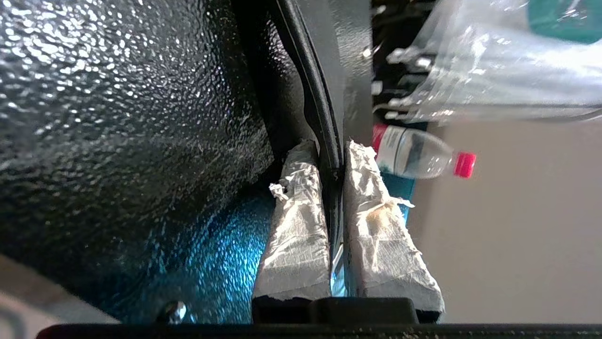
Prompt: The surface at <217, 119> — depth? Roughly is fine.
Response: 16 centimetres

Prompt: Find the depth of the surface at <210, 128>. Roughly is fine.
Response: 16 centimetres

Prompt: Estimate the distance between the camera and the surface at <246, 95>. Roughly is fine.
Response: 18 centimetres

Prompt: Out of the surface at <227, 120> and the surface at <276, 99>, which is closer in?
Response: the surface at <227, 120>

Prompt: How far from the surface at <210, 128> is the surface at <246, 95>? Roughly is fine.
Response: 3 centimetres

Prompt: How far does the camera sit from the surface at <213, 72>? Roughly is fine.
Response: 15 centimetres

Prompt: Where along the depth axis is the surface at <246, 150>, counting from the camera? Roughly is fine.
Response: 19 centimetres

